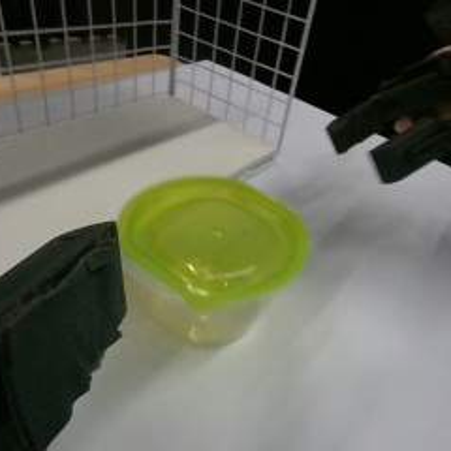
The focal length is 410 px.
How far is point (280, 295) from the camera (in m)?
0.29
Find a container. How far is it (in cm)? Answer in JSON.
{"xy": [211, 245], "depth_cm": 22.9}
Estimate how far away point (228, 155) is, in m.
0.39
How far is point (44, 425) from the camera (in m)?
0.06
